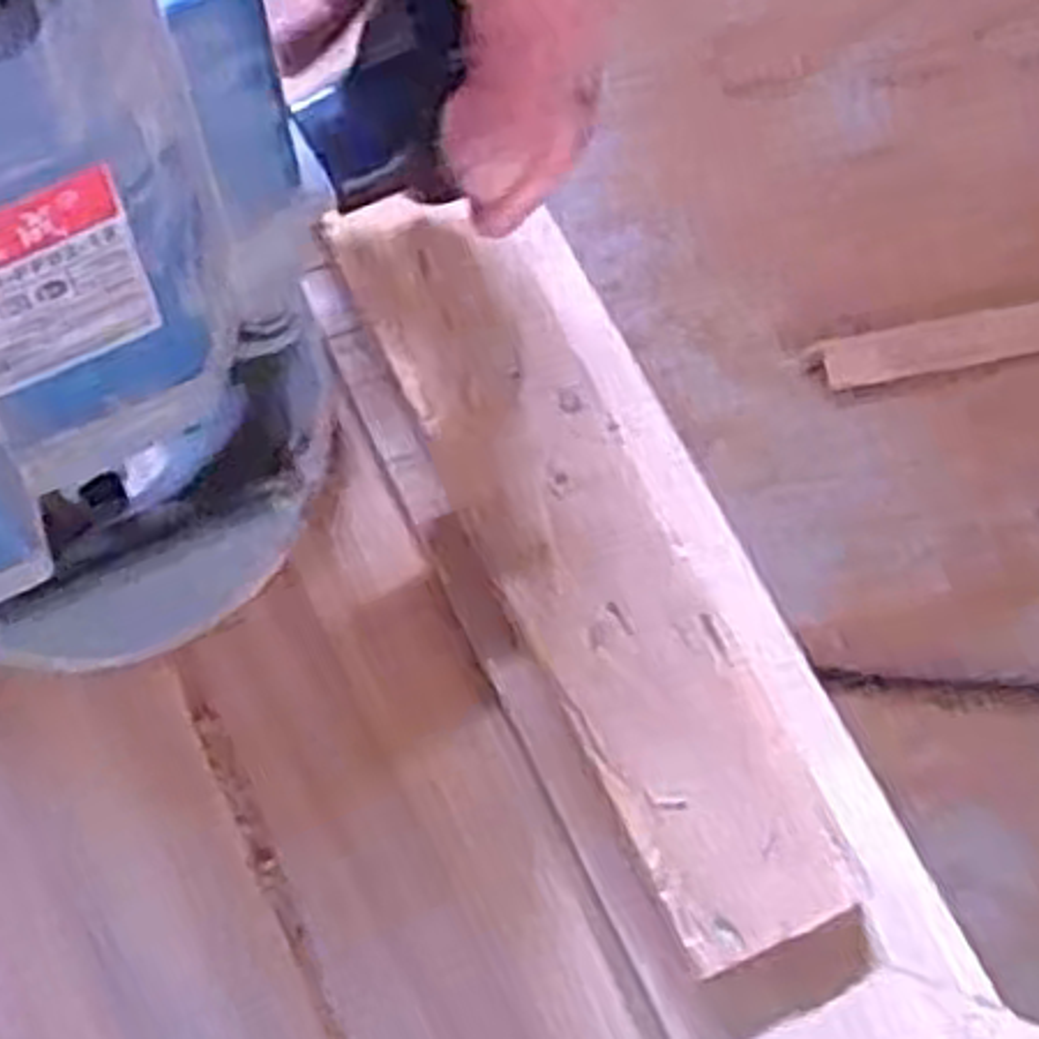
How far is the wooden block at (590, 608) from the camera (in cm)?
42.9
